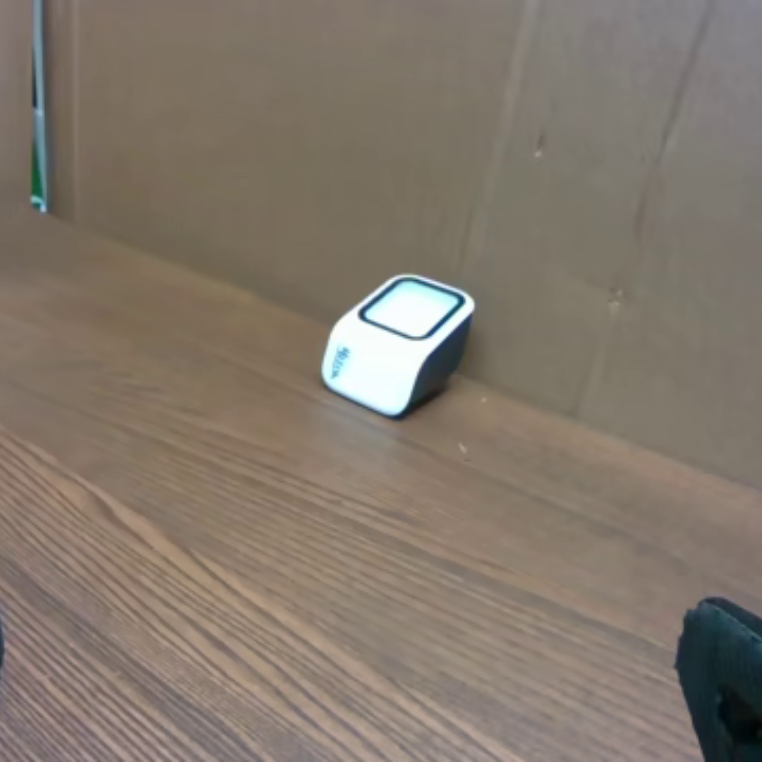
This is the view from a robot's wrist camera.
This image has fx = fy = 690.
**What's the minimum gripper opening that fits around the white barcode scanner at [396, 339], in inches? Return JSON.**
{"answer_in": 4.4}

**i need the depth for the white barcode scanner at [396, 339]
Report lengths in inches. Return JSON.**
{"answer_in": 22.4}

